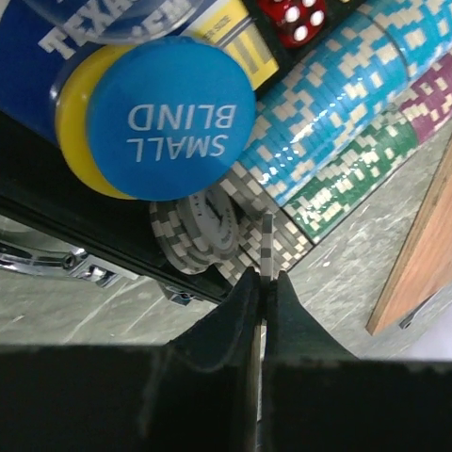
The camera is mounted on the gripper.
Would the blue disc near (169, 118) go between two walls 10 centimetres apart?
Answer:
yes
What's the camera depth reading for the yellow disc near (86, 75)? Use a full sentence.
Answer:
The depth of the yellow disc near (86, 75) is 9.9 centimetres.
Where along the depth axis is the blue disc near (169, 118), counting from the camera? Use a full sentence.
Answer:
The camera is separated from the blue disc near (169, 118) by 11.2 centimetres.
